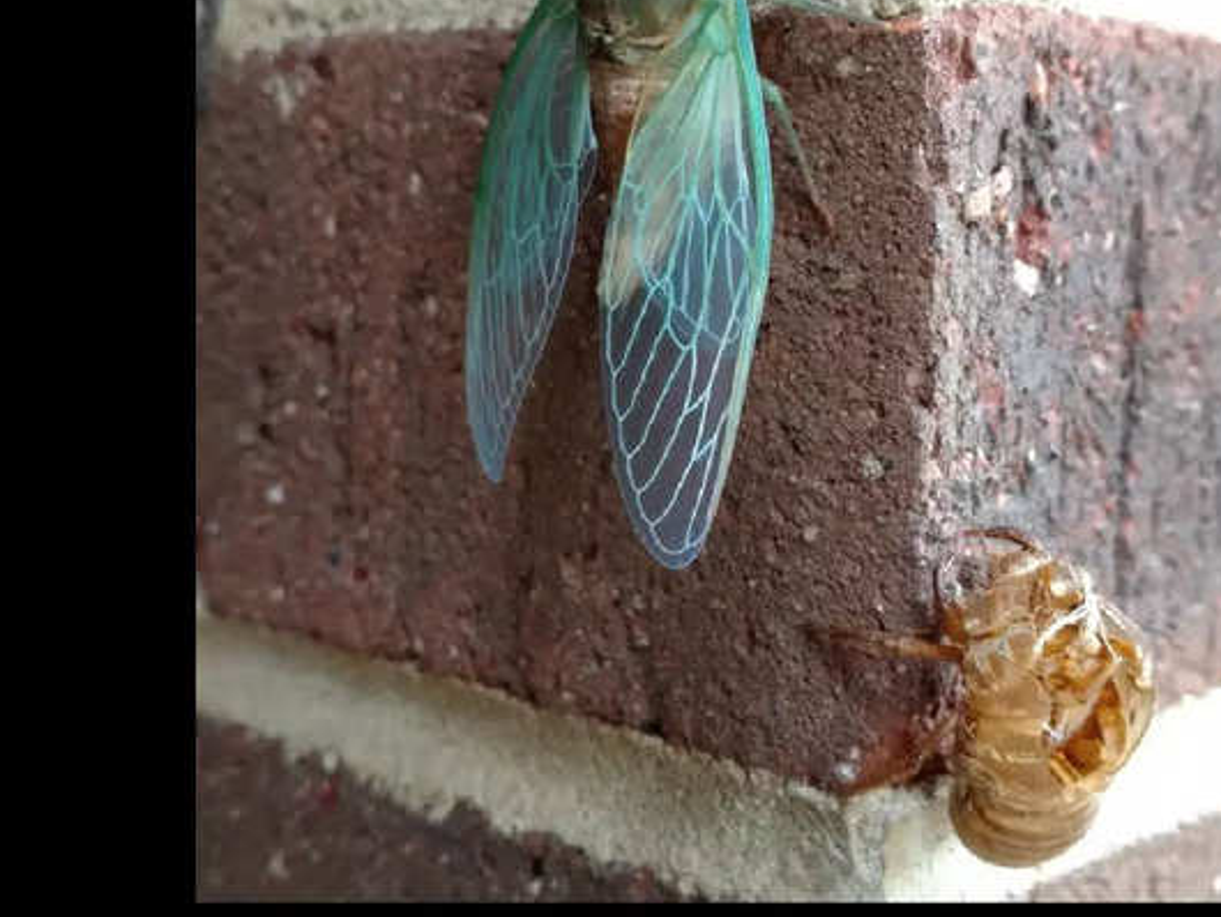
- Okay, the amber brown exuvia versus the spot at pixel column 344, row 521: which one's closer to the camera? Tell me briefly.
- The amber brown exuvia, I think.
- Compare the depth of the spot at pixel column 938, row 252 and the spot at pixel column 305, row 164; which is closer to the camera? Answer in a sentence.
- Pretty sure it's the spot at pixel column 938, row 252.
- Please verify whether the lens is less than 5 inches from the green cicada at column 666, row 180.
- no
- How far is the spot at pixel column 881, row 114 from where the picture was taken, in inches? Answer in a sentence.
- I'd estimate 7.1 inches.
- Tell me how far it is between the green cicada at column 666, row 180 and the spot at pixel column 305, row 164. [inches] Tell me briefly.
- Somewhere around 1.5 inches.
- If you stretched a string from the spot at pixel column 344, row 521 straight to the amber brown exuvia at column 1030, row 699, how long would it be, in inches? Tell me briefly.
- About 2.5 inches.
